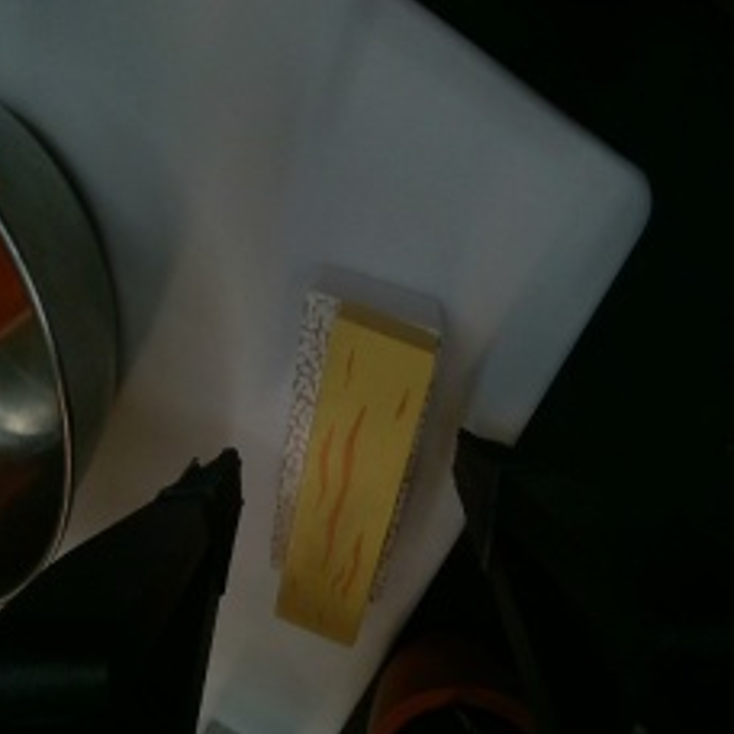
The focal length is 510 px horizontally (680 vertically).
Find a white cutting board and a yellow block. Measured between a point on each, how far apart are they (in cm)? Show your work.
White cutting board: pixel (226, 149), depth ≈ 14.8 cm
Yellow block: pixel (378, 375), depth ≈ 13.2 cm
Difference in the image plane ≈ 6.6 cm
Depth difference = 14.8 - 13.2 = 1.6 cm
Straight-line distance = sqrt(difference in the image plane^2 + depth difference^2) = sqrt(6.6^2 + 1.6^2) = 6.8 cm
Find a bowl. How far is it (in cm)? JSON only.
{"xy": [14, 352], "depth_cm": 17.6}
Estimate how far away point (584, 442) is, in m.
0.16
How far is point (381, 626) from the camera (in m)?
0.19
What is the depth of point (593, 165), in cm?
13.2
